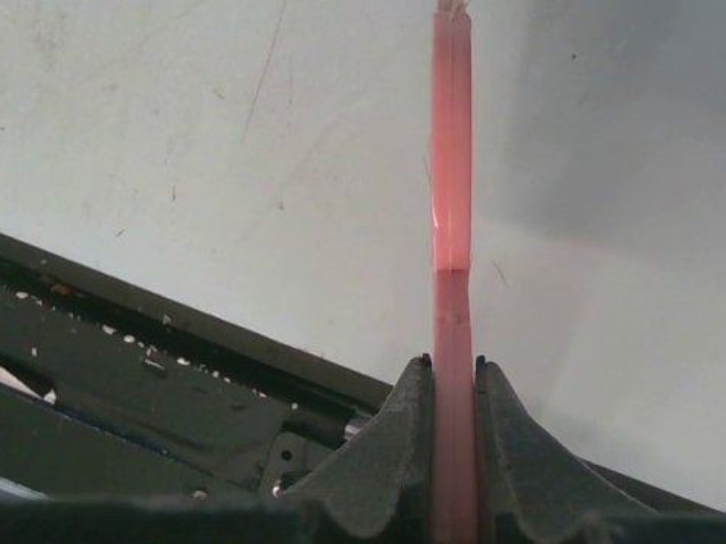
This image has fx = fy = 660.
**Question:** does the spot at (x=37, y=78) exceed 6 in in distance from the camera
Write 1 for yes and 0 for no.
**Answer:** 1

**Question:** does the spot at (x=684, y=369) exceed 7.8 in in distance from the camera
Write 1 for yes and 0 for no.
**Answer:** 1

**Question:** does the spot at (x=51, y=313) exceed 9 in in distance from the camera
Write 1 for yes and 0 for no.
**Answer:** 1

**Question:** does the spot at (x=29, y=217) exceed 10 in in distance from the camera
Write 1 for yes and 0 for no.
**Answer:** 1

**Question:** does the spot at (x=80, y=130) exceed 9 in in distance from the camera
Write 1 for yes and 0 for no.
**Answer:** 1

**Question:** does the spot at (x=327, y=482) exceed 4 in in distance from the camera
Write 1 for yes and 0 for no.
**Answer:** 0

